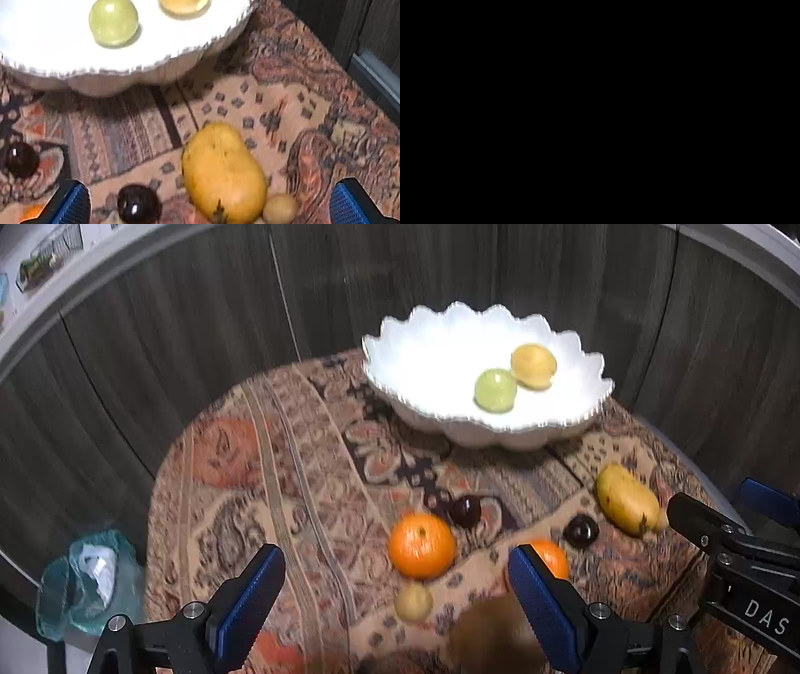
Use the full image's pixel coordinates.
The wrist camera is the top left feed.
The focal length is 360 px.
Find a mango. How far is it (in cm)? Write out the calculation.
Position in the image: (223, 174)
Edges: (189, 198), (254, 157)
Apparent size = √((254 - 189)² + (198 - 157)²) = 77 px
Real size ≈ 4.7 cm
Distance from the camera = focal length · real size / apparent size = 360 · 4.7 / 77 = 22.0 cm
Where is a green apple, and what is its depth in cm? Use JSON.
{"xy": [114, 21], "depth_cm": 30.8}
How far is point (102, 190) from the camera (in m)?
0.237
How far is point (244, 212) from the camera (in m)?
0.199
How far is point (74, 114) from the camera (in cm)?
28.2
